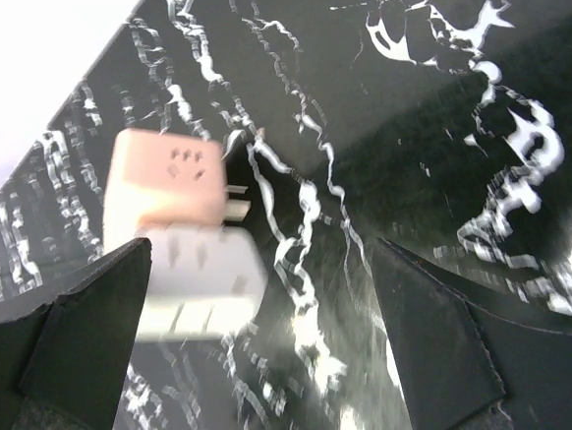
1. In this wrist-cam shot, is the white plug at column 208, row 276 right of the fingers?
No
